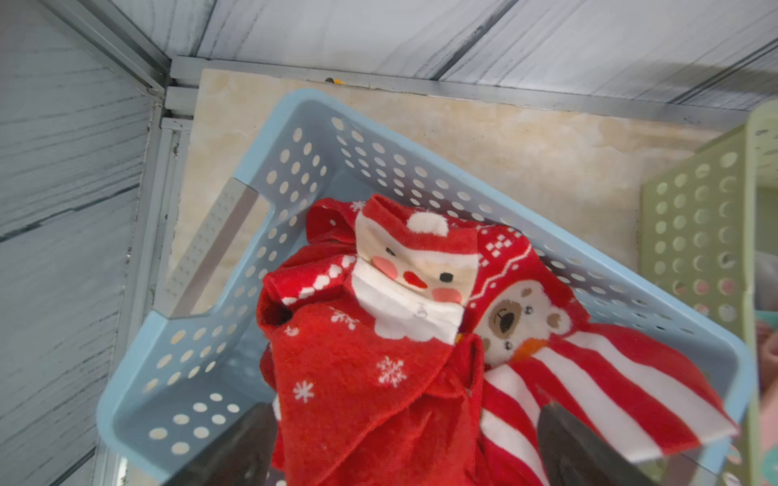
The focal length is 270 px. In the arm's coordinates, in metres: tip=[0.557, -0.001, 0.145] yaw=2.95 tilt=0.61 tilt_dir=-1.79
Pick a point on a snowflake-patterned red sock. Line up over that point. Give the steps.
Snowflake-patterned red sock: pixel (357, 379)
Spot straight below the gripper: (397, 377)
Offset right in the image ≈ -0.020 m
Offset up in the image ≈ -0.001 m
Image right, in the arm's axes = (cos(yaw), sin(yaw)) = (cos(2.95), sin(2.95)) = (-0.982, 0.190)
Image up, in the arm's axes = (-sin(yaw), cos(yaw)) = (-0.190, -0.982)
Move = offset right × image right + offset up × image up = -0.020 × (-0.982, 0.190) + (-0.001) × (-0.190, -0.982) = (0.020, -0.003) m
Goal = tip + move = (0.557, -0.001) + (0.020, -0.003) = (0.577, -0.004) m
Length of the move = √(0.020² + (-0.003)²) = 0.02022 m
Lined up already (within 0.02 m)? 0.02022 ≥ 0.02, so no
